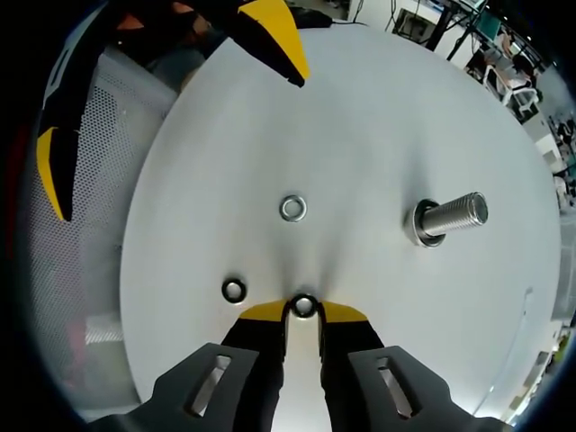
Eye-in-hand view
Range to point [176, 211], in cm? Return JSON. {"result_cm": 13.5}
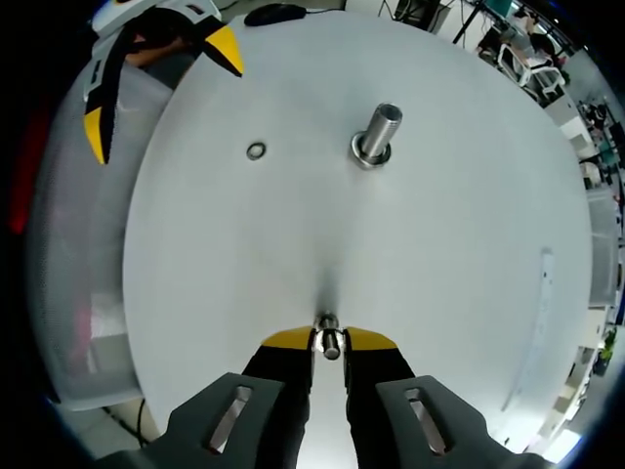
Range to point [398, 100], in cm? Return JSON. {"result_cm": 19.0}
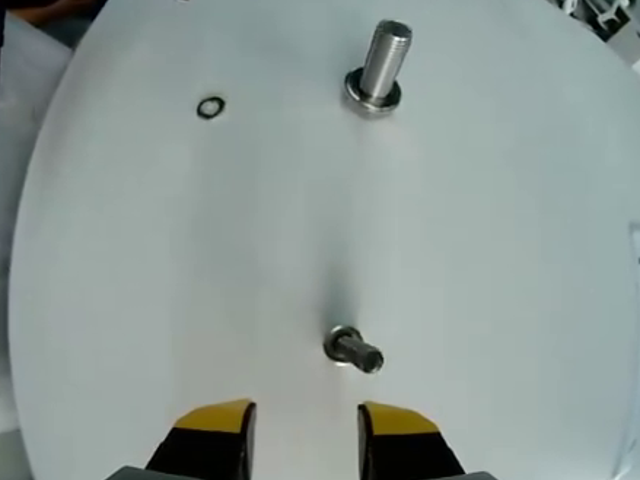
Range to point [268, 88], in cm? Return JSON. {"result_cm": 18.8}
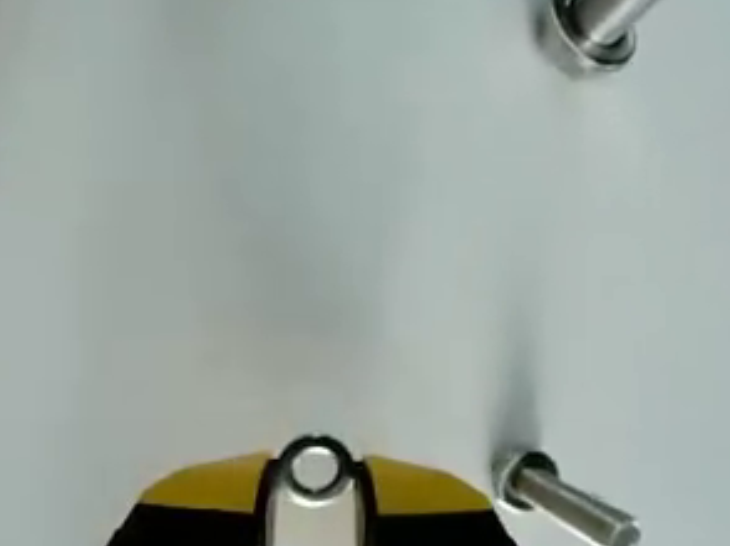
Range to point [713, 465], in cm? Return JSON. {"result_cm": 16.6}
